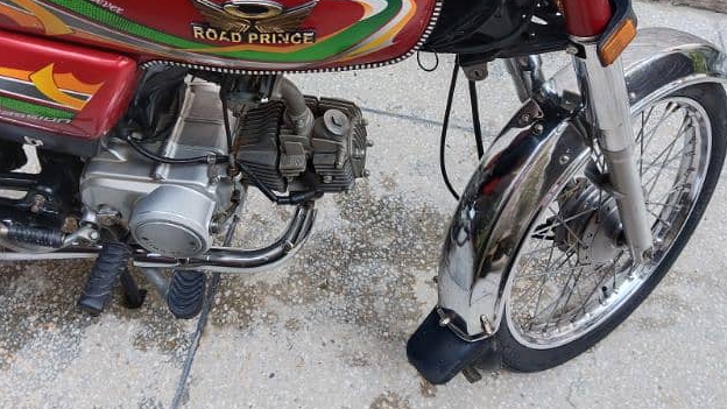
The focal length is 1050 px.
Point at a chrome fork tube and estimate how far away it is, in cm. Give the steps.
Pixel: (615, 145)
Endpoints: (592, 44), (643, 261)
Span in pixels = sqrt((643 - 592)^2 + (261 - 44)^2) = 223 px
True span ≈ 31.1 cm
Depth = focal length * true span / span in pixels = 1050 * 31.1 / 223 = 146.4 cm
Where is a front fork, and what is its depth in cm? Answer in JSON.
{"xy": [600, 47], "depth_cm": 133.0}
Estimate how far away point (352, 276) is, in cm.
197.9
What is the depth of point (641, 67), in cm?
153.7
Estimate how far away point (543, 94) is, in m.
1.521
